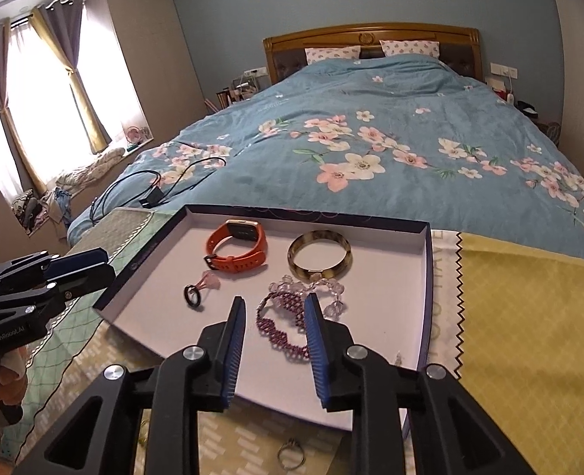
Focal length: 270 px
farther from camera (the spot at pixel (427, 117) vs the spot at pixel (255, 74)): spot at pixel (255, 74)
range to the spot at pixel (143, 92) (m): 1.89
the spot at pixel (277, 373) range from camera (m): 0.18
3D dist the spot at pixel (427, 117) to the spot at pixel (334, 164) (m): 0.56
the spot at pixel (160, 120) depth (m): 2.15
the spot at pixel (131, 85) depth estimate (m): 1.77
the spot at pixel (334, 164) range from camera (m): 0.52
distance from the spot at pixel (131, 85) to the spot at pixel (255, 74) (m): 1.18
